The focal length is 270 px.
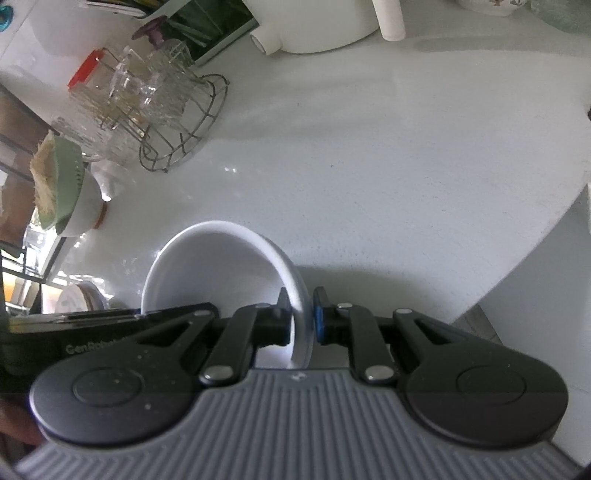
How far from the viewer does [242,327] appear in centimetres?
8.2

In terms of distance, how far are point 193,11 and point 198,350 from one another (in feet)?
1.48

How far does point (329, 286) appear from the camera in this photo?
18.5 centimetres

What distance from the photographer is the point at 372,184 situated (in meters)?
0.20

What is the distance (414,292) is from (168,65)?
0.32 metres

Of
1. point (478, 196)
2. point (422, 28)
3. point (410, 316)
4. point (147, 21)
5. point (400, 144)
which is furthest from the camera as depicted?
point (147, 21)

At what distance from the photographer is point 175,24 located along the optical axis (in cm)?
30.2

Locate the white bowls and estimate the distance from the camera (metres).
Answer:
[222, 266], 0.170 metres

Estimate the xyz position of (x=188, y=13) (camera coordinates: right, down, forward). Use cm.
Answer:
(-16.9, -32.7, 29.8)

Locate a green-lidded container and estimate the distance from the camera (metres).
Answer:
(67, 185), 0.269 metres

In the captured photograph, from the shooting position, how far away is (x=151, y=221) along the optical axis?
293 millimetres

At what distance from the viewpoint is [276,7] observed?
214mm

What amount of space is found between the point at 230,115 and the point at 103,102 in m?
0.22

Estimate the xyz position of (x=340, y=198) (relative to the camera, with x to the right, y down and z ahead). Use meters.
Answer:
(0.031, -0.021, 0.203)

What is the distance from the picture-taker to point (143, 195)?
1.055 feet

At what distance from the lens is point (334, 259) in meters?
0.19

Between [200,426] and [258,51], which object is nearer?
[200,426]

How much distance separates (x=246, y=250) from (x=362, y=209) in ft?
0.29

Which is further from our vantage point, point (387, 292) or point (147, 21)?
point (147, 21)
